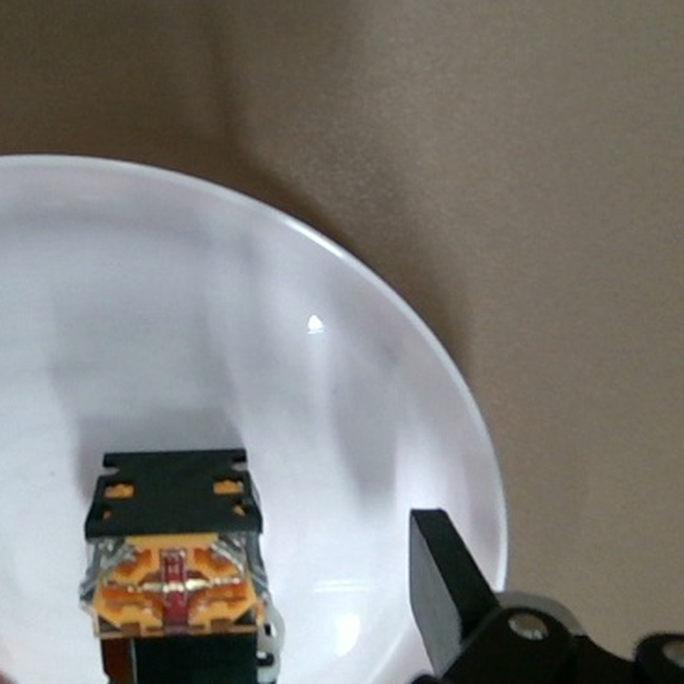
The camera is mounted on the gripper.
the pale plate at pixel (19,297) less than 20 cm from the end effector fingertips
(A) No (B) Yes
B
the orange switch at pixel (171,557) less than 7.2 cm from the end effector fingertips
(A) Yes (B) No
A
